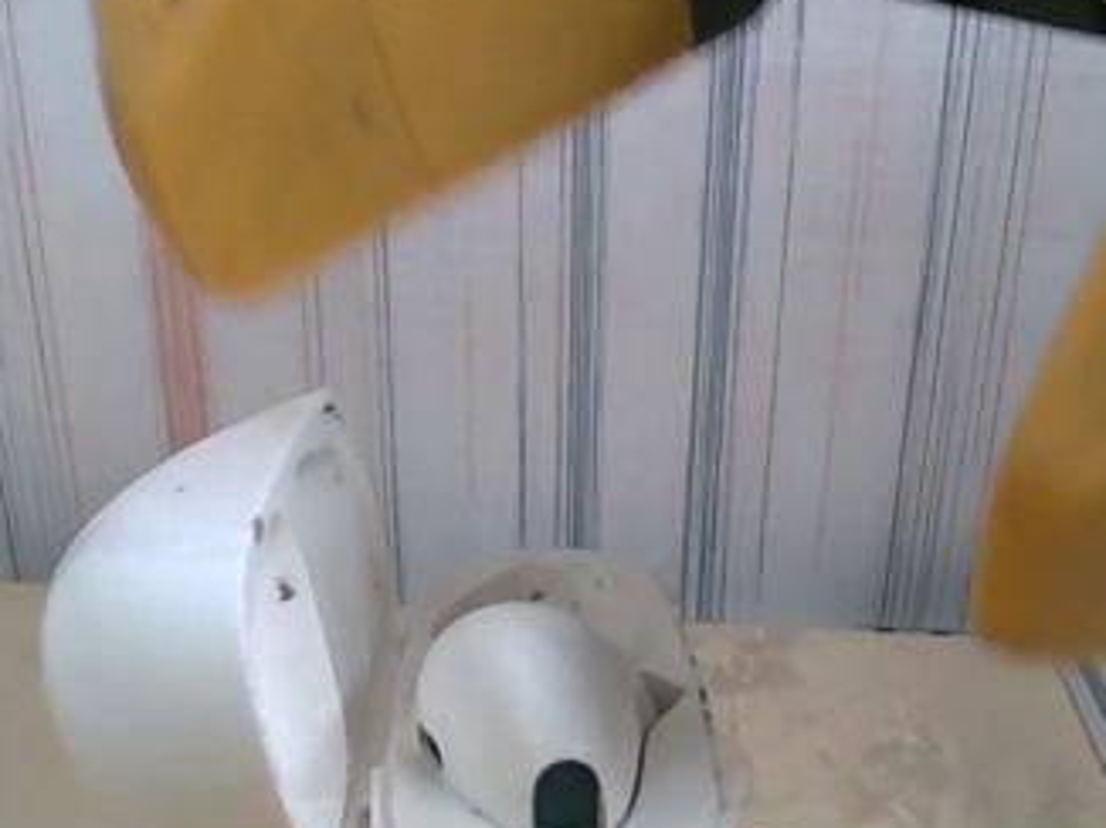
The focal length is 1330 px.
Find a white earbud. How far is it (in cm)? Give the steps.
Position in the image: (530, 710)
Edges: (414, 694), (642, 746)
Apparent size = √((642 − 414)² + (746 − 694)²) = 234 px
Actual size ≈ 1.3 cm
Distance from the camera = focal length × actual size / apparent size = 1330 × 1.3 / 234 = 7.4 cm
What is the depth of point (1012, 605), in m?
0.057
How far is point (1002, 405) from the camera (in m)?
0.725
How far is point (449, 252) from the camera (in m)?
0.718
